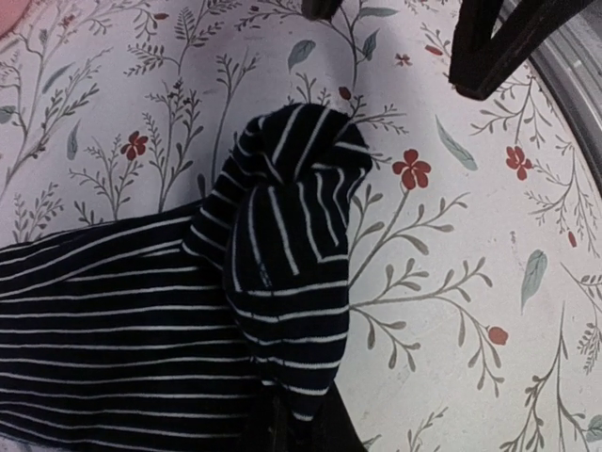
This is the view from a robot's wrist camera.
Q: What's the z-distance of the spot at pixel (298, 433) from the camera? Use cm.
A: I'd estimate 7.0 centimeters.
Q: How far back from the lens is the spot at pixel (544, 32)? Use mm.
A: Roughly 63 millimeters from the viewpoint.
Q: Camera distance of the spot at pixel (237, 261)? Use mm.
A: About 71 millimeters from the camera.
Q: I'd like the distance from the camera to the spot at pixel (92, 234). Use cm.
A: 10.7 centimeters from the camera.
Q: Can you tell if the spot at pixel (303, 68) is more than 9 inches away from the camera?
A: no
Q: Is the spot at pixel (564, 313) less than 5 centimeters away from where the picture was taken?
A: no
